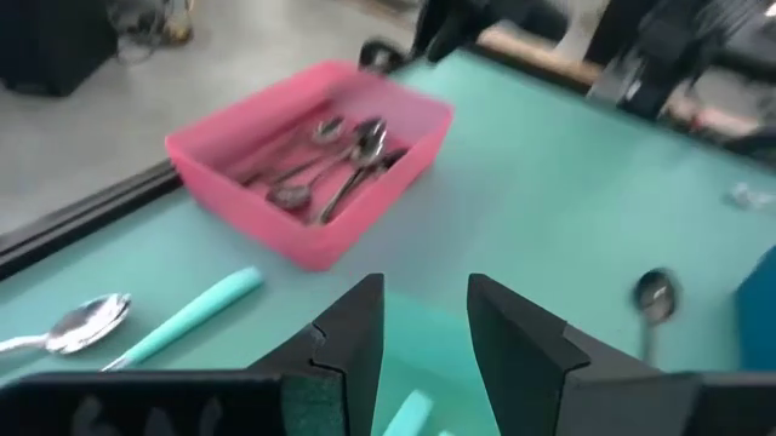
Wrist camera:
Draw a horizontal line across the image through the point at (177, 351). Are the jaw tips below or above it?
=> The jaw tips appear above the point at (177, 351) in the image.
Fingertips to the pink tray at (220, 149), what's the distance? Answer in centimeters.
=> Measured at the fingertips, my distance to the pink tray at (220, 149) is 36.5 cm.
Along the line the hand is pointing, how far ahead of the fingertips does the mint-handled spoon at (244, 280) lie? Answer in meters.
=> Along the tool axis, the mint-handled spoon at (244, 280) sits beyond the tool tip by 0.196 m.
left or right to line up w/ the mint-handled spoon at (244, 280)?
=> From the hand's current position, the mint-handled spoon at (244, 280) is to the left.
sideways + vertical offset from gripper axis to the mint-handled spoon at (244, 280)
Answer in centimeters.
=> Aligning the claw with the mint-handled spoon at (244, 280) in the end effector's frame takes 13.5 cm left and 10.4 cm down.
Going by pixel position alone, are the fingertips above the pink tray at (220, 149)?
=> No.
